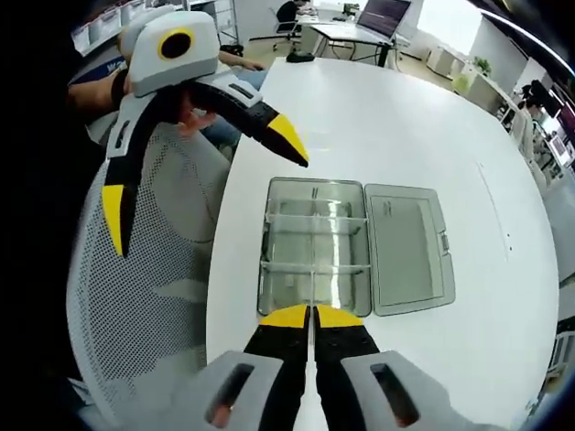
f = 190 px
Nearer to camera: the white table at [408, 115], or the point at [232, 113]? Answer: point at [232, 113]
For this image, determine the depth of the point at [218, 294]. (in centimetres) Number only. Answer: 22.5
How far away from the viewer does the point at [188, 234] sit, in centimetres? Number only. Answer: 24.9
